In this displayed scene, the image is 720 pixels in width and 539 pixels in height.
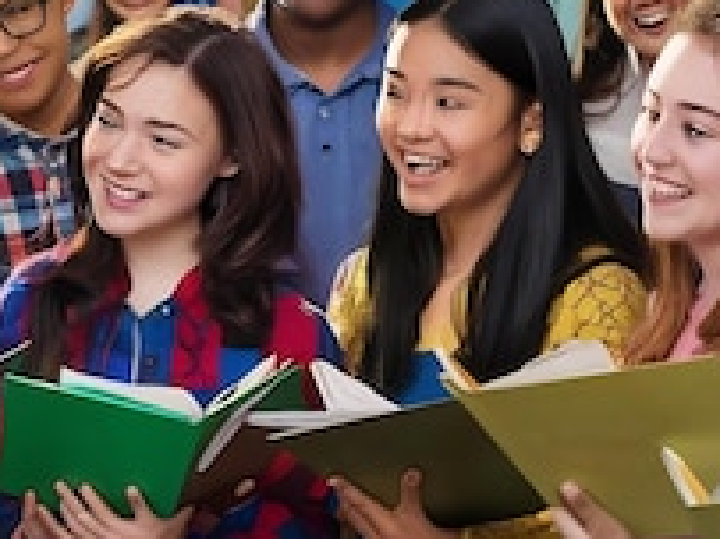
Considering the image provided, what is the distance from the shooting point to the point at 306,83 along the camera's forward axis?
3.70 metres

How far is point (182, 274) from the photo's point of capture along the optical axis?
2.59 metres

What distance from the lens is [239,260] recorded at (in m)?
2.56

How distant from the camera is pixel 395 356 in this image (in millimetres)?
2585

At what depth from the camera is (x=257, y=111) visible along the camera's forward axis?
261cm

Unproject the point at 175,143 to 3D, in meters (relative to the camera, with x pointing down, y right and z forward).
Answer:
(-0.13, -0.19, 2.57)

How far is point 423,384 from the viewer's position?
2.55 m

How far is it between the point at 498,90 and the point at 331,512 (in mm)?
466

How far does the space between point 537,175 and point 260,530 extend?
460 mm

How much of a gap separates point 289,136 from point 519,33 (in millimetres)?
264

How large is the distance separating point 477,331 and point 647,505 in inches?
16.3

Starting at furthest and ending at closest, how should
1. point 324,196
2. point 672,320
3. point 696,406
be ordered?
point 324,196 > point 672,320 > point 696,406

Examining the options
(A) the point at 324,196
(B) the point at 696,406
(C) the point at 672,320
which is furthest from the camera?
(A) the point at 324,196

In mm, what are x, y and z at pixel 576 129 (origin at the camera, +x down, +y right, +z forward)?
(-145, 223, 2596)

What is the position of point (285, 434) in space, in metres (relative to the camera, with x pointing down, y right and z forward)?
(0.14, -0.06, 2.14)

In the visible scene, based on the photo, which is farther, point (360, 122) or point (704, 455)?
point (360, 122)

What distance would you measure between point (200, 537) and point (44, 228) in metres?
0.88

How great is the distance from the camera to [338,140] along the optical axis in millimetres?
3633

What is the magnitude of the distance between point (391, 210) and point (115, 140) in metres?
0.31

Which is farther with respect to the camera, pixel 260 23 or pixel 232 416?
pixel 260 23

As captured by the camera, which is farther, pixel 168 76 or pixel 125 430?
pixel 168 76

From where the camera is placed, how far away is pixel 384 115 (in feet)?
8.61

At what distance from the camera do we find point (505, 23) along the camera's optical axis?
8.50 feet
